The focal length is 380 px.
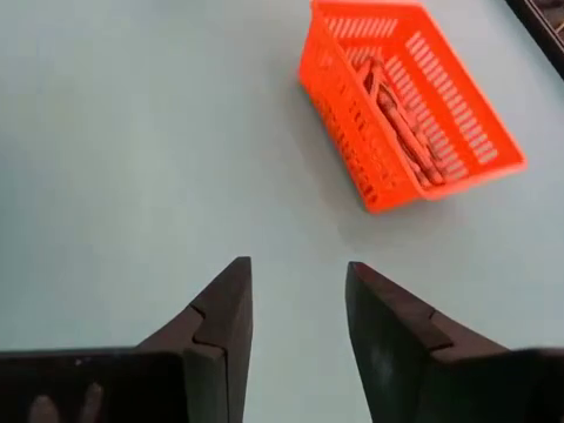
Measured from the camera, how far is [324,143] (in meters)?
0.271

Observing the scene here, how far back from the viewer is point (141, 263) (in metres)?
0.185

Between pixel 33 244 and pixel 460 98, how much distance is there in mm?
295

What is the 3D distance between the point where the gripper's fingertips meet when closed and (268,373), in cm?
9.9

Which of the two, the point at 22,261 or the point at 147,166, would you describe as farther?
the point at 147,166

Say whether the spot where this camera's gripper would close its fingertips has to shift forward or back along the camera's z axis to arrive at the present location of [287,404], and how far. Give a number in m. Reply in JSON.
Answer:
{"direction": "forward", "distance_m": 0.074}

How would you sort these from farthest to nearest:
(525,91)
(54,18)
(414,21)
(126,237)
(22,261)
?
(525,91)
(414,21)
(54,18)
(126,237)
(22,261)

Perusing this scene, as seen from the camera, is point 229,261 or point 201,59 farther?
point 201,59

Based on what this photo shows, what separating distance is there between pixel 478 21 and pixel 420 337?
0.510m

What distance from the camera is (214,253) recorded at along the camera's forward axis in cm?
20.3

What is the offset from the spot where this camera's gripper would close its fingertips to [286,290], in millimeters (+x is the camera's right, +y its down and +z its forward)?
(-4, 25, 101)

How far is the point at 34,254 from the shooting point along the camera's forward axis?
0.168m

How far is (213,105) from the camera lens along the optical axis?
0.247m

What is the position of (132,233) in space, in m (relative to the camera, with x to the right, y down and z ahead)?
(-0.076, 0.011, 0.190)

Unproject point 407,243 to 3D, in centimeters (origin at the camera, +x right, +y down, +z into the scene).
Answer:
(8.5, 2.2, 26.2)

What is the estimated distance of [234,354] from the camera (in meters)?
0.072

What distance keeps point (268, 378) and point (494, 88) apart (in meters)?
0.378

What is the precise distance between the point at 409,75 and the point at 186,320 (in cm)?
30.6

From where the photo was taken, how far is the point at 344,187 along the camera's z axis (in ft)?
0.855

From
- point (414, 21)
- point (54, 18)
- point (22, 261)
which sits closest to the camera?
point (22, 261)

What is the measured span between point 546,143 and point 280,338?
361mm

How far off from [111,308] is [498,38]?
1.668 feet

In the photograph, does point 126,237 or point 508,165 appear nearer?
point 126,237

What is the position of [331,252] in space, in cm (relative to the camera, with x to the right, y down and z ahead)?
(3.0, 2.5, 23.4)

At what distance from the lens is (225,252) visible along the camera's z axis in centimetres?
20.6

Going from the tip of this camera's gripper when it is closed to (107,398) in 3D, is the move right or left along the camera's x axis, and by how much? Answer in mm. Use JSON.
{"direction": "left", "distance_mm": 23}

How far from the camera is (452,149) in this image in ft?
0.978
